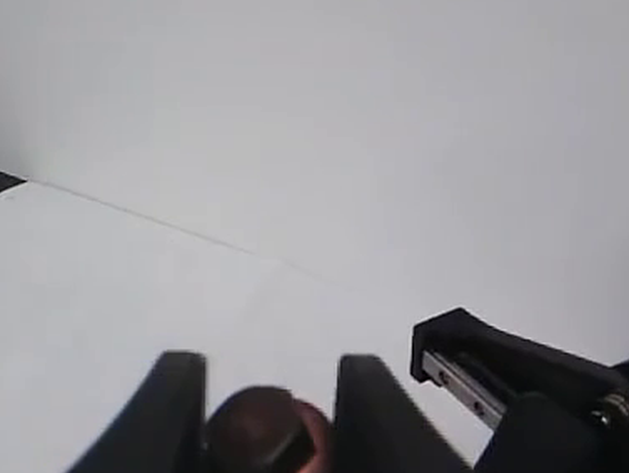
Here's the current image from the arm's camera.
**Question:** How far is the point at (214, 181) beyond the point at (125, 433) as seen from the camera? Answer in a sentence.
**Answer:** The point at (214, 181) is 24.8 inches farther back.

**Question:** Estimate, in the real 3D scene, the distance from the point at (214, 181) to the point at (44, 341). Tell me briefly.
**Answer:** About 8.4 inches.

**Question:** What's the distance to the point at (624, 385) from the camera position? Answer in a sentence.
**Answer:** I'd say 7.7 inches.

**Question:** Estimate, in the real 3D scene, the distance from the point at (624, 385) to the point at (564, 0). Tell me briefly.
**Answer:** Close to 16.1 inches.

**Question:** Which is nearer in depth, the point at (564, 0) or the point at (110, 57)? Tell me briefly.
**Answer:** the point at (564, 0)

